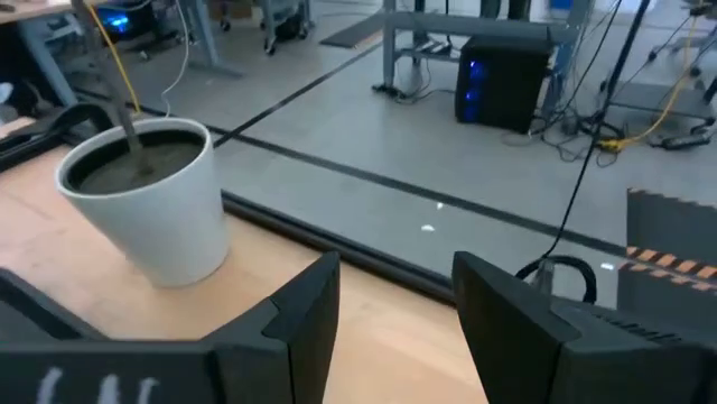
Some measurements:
(1) Could you tell me how far apart the point at (446, 172) and the point at (689, 74) really are? In centimetres, please. No need to be exact.
Solution: 210cm
(2) Find the distance between the point at (644, 128) and the camera. In centimetres, please. No need to be exact.
Solution: 210cm
(3) what depth is the point at (35, 63) at
In centimetres, please. No need to be exact.
Solution: 224cm
(4) What's the distance to the point at (632, 201) from the camera position? In centimetres, please. No need to be exact.
Solution: 166cm
